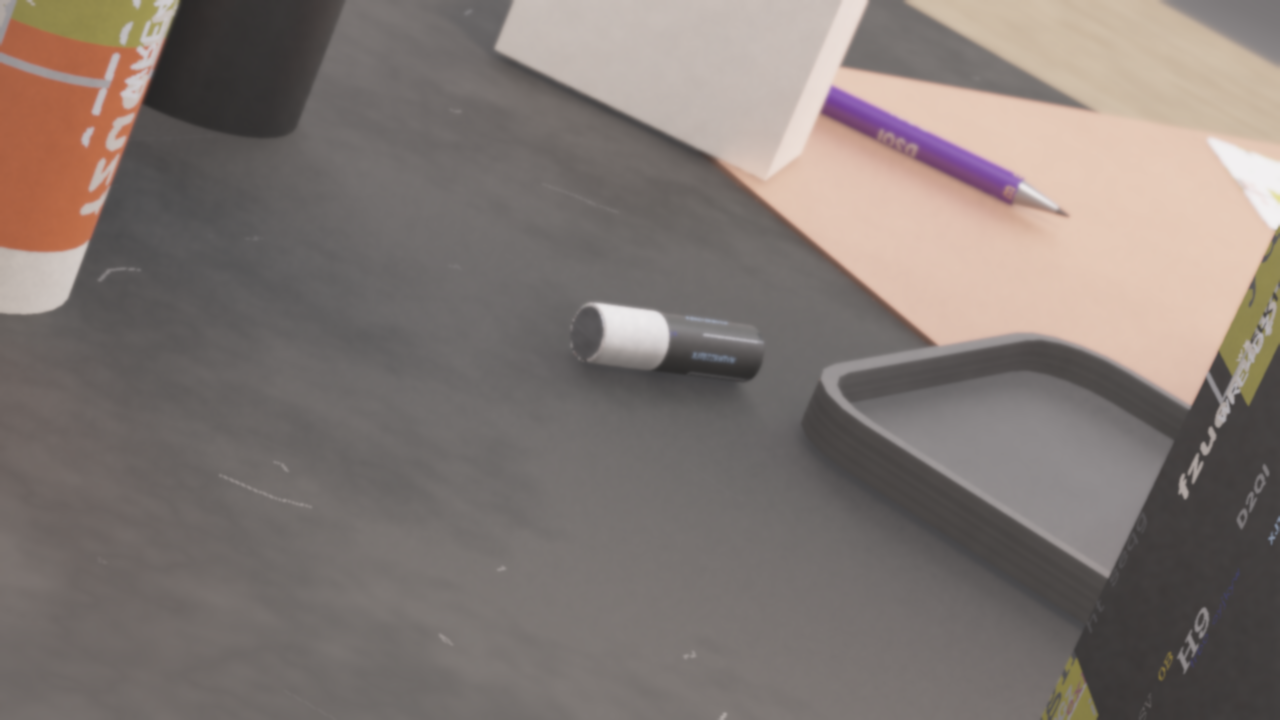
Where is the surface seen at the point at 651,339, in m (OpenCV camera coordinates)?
(0.003, -0.005, 0.987)

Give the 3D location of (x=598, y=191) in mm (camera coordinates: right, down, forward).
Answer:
(-11, -46, 1111)

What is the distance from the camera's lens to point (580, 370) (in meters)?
0.98

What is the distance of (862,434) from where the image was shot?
0.98 m

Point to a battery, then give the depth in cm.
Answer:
(666,343), 99.0 cm

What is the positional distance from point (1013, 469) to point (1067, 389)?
0.08m

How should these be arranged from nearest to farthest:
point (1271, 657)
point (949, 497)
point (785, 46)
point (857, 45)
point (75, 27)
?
point (1271, 657)
point (75, 27)
point (949, 497)
point (785, 46)
point (857, 45)

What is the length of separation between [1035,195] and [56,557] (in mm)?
528

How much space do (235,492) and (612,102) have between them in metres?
0.36

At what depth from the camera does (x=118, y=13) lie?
85.3 cm

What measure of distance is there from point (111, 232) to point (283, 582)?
6.38 inches

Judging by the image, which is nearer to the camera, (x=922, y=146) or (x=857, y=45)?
(x=922, y=146)

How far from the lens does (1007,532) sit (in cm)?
96.1

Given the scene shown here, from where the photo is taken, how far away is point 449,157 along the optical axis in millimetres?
1088

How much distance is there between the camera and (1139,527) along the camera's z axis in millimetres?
742

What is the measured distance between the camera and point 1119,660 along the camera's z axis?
0.73 m

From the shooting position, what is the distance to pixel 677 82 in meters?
1.17

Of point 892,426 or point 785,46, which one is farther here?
point 785,46
